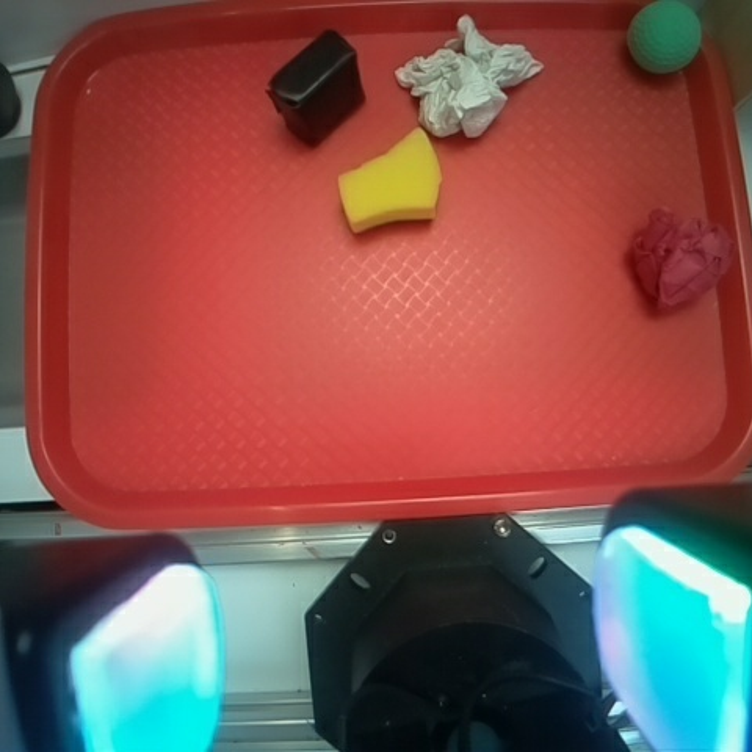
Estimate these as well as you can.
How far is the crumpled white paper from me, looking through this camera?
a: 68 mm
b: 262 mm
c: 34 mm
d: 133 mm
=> b
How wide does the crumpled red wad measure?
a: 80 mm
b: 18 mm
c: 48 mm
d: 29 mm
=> c
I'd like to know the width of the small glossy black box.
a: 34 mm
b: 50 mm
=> b
